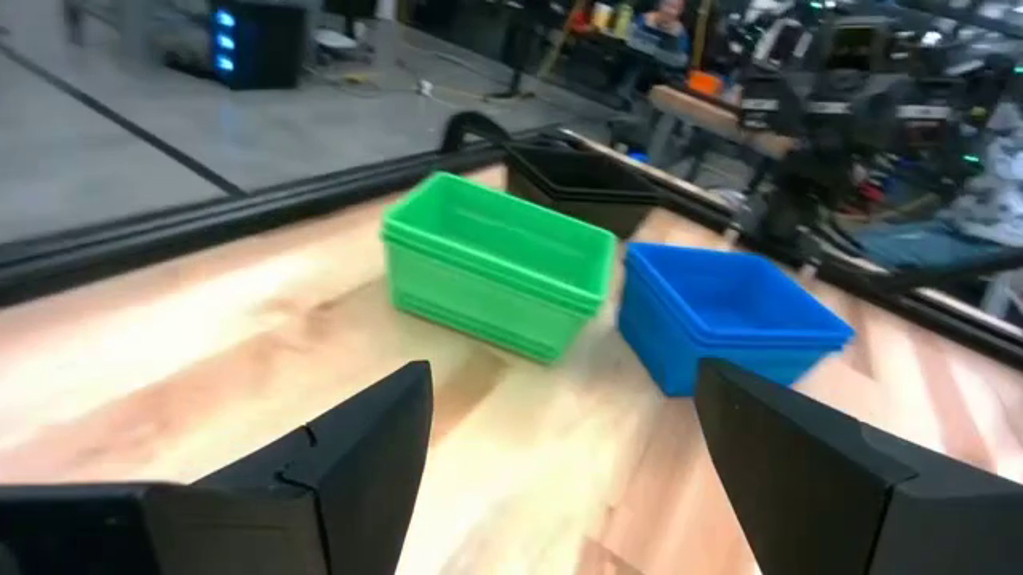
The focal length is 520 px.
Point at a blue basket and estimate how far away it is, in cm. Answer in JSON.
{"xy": [712, 302], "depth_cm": 45.7}
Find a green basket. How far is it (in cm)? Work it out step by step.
Position in the image: (499, 264)
Endpoints: (384, 226), (600, 305)
Size in pixels = √((600 - 384)² + (305 - 226)²) = 230 px
True size ≈ 14.7 cm
Depth = focal length × true size / size in pixels = 520 × 14.7 / 230 = 33.2 cm
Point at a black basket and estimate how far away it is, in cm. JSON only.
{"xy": [569, 192], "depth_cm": 50.2}
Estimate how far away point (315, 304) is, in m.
0.352
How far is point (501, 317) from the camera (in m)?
0.343
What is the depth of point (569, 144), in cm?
83.1
